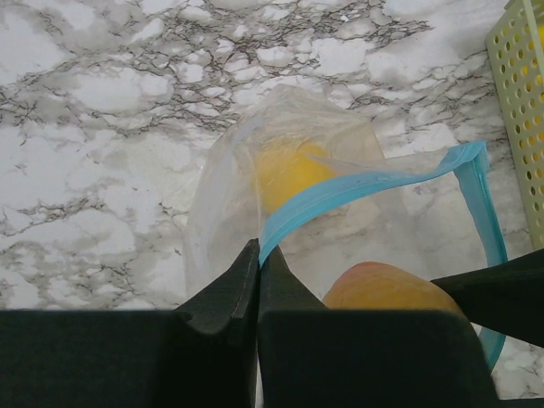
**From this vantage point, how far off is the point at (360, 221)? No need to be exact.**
367 millimeters

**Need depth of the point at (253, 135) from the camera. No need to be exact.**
376 millimeters

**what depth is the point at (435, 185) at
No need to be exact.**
361 millimeters

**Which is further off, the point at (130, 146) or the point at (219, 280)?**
the point at (130, 146)

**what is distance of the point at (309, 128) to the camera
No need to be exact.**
365 millimeters

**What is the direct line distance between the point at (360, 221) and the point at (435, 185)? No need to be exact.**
83 millimeters

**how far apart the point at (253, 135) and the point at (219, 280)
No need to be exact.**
291 millimeters

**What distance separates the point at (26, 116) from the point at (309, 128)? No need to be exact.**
321 millimeters

